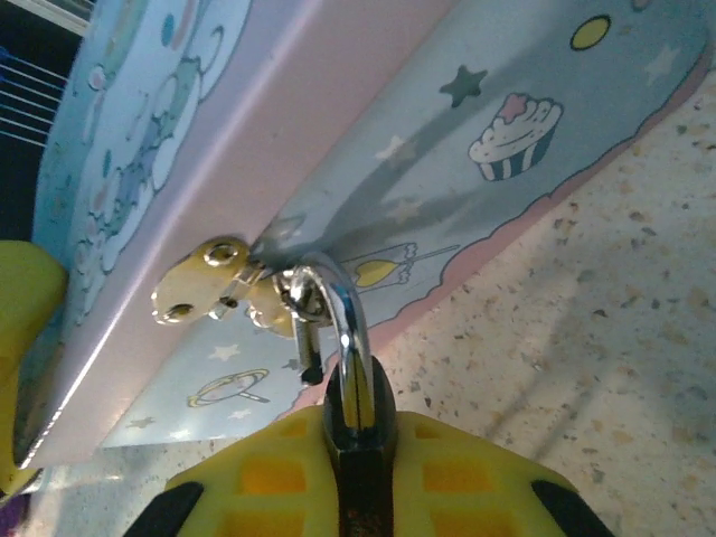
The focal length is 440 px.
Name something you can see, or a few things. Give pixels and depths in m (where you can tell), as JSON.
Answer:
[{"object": "gold hasp", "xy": [213, 280]}, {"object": "padlock", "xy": [358, 403], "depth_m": 0.074}, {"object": "silvery shackle", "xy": [341, 308], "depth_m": 0.074}]

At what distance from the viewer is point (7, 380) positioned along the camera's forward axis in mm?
101

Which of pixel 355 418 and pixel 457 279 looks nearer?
pixel 355 418

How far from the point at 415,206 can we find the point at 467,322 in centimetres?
4.0

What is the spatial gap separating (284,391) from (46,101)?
72.5 centimetres

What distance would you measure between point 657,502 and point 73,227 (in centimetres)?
14.9

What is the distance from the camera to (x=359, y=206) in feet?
0.26

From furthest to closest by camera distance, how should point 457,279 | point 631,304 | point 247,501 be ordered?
point 457,279, point 631,304, point 247,501

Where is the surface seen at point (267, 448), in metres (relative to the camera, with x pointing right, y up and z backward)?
(-0.016, -0.031, -0.075)

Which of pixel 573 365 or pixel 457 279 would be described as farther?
pixel 457 279

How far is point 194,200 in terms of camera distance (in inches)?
2.51

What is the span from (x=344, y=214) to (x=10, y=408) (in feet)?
0.34

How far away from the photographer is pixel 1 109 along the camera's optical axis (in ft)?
1.97

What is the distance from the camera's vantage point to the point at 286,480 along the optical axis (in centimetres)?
7.1

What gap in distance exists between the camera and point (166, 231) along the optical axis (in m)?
0.07

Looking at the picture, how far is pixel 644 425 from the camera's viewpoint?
0.262 ft

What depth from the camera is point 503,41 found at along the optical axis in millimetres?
60

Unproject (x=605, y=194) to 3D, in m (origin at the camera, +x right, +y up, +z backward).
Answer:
(0.052, 0.016, -0.092)
